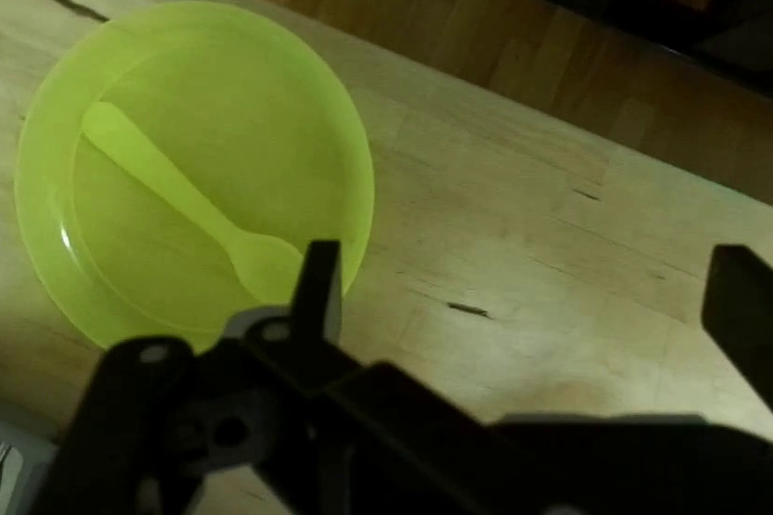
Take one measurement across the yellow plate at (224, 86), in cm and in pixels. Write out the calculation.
Actual span ≈ 18.3 cm
Opposite edges: (24, 242), (352, 102)
Apparent span = √((352 - 24)² + (242 - 102)²) = 357 px
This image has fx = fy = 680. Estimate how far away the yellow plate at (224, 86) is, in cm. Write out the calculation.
Depth = focal length · actual span / apparent span = 680 · 18.3 / 357 = 34.9 cm
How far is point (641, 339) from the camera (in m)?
0.34
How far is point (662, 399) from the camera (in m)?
0.34
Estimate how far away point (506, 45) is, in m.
1.22
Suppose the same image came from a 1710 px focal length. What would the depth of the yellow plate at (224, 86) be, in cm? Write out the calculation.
Depth = focal length · actual span / apparent span = 1710 · 18.3 / 357 = 87.7 cm
